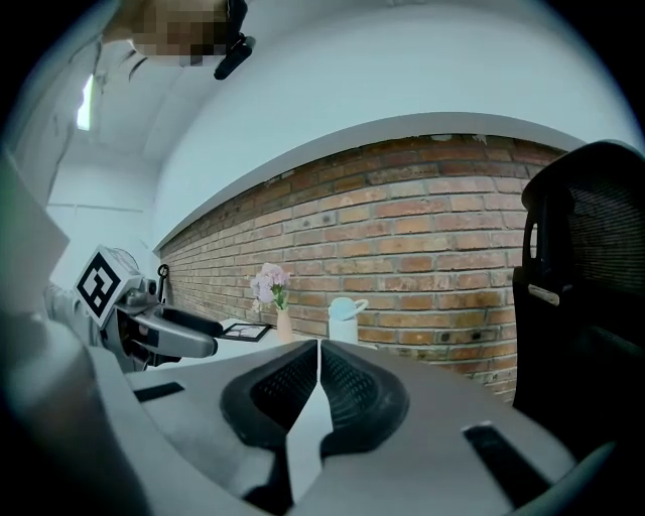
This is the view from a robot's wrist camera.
Q: Say the depth of the point at column 392, row 303.
A: Roughly 43.9 centimeters from the viewpoint.
Q: Say the depth of the point at column 435, row 213.
A: Roughly 38.0 centimeters from the viewpoint.
Q: Say the depth of the point at column 265, row 328.
A: Roughly 62.0 centimeters from the viewpoint.
Q: Say the depth of the point at column 319, row 288.
A: Roughly 54.6 centimeters from the viewpoint.
Q: Say the depth of the point at column 305, row 219.
A: Roughly 56.6 centimeters from the viewpoint.
Q: Say the depth of the point at column 271, row 180.
A: Roughly 64.1 centimeters from the viewpoint.
Q: How much distance separates the camera from the point at column 447, row 261?
A: Estimated at 36.8 centimeters.
Q: Work out how far the point at column 305, row 219 is from the point at column 447, row 261.
A: approx 49.6 centimeters
